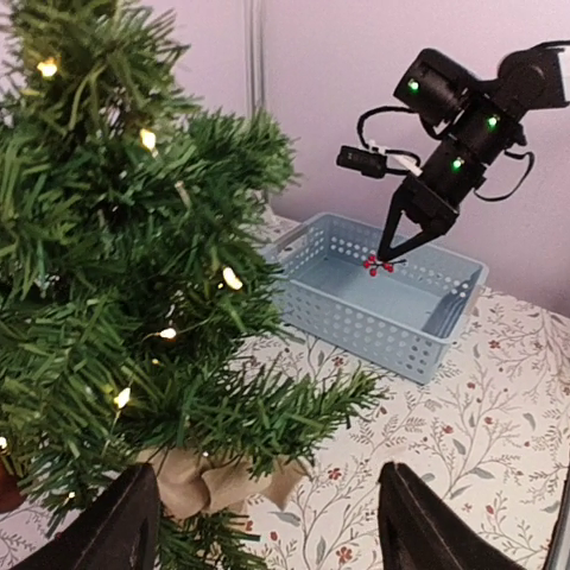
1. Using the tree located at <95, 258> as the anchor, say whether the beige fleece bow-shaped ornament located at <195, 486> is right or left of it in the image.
right
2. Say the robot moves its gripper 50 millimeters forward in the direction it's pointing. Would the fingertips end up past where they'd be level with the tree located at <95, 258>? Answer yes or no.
no
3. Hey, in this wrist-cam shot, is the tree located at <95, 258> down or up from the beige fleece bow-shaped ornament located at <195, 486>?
up
